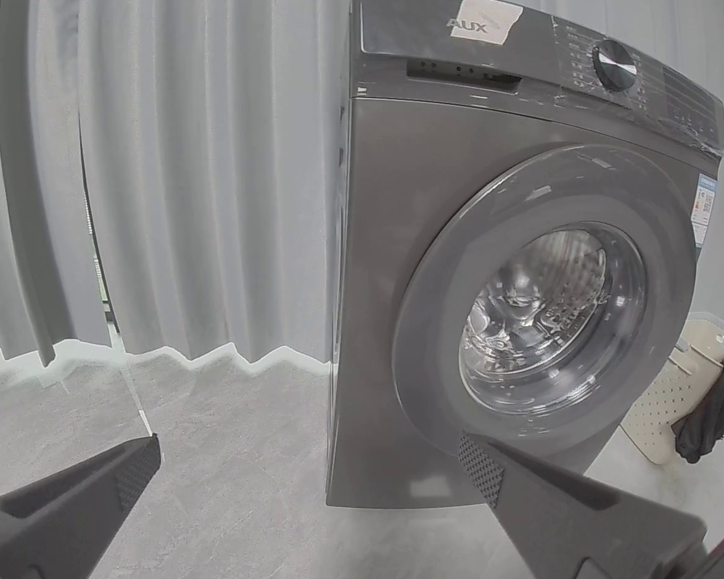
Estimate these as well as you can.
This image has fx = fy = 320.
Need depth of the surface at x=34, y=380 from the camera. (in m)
About 0.687 meters
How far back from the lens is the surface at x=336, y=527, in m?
About 0.558 meters
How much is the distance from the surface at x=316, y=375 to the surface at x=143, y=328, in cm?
About 58.4 centimeters
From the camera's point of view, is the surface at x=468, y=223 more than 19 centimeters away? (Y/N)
Y
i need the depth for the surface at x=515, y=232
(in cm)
About 33.7 centimeters
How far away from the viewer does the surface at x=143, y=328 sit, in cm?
About 88.3 centimeters
